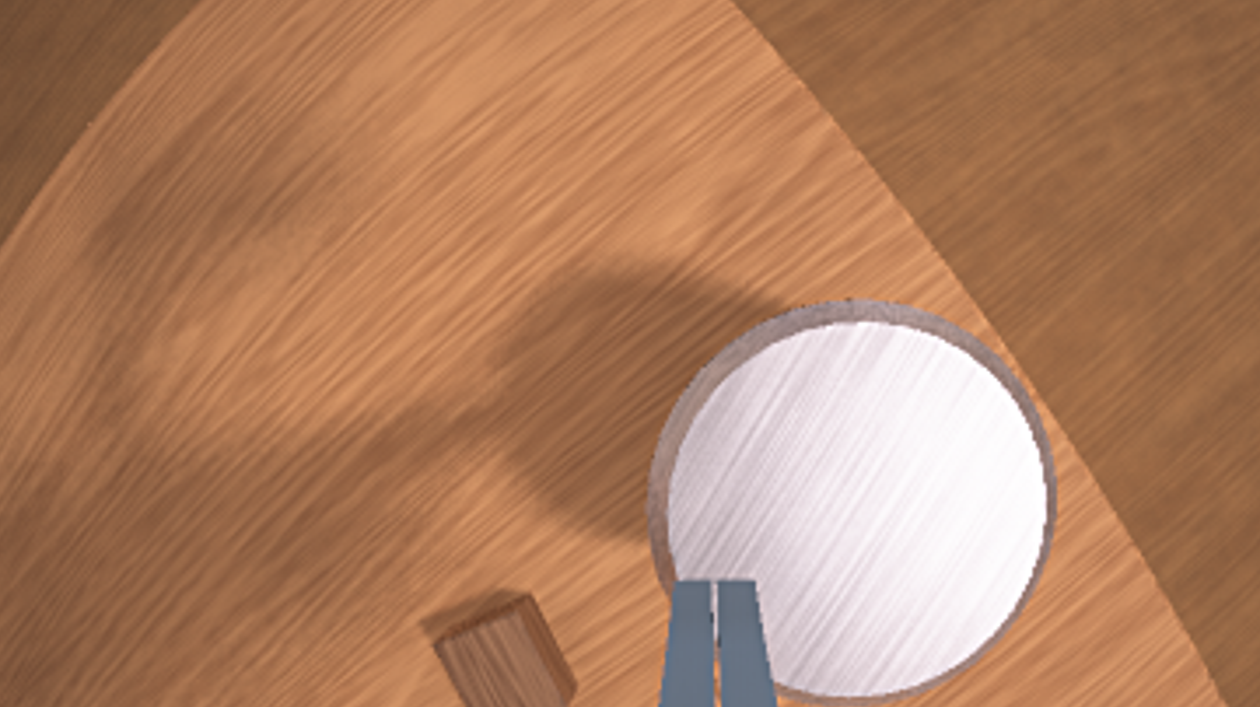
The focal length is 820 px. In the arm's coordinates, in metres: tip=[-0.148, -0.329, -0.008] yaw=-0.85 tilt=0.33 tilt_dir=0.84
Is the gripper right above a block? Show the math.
Block: pixel (505, 666)
Spot straight below the gripper: (718, 558)
Offset right in the picture ~ -0.068 m
Offset up in the picture ~ -0.058 m
Picture right, in the arm's axes = (cos(yaw), sin(yaw)) = (cos(-0.85), sin(-0.85)) = (0.660, -0.751)
Picture up, in the arm's axes = (-sin(yaw), cos(yaw)) = (0.751, 0.660)
Move = offset right * picture right + offset up * picture up = -0.068 * (0.660, -0.751) + (-0.058) * (0.751, 0.660) = (-0.088, 0.013) m
New position = tip + move = (-0.148, -0.329) + (-0.088, 0.013) = (-0.236, -0.316) m
Distance to move = sqrt((-0.088)**2 + 0.013**2) = 0.089 m
Lined up (within 0.02 m)? 0.089 >= 0.02, so no
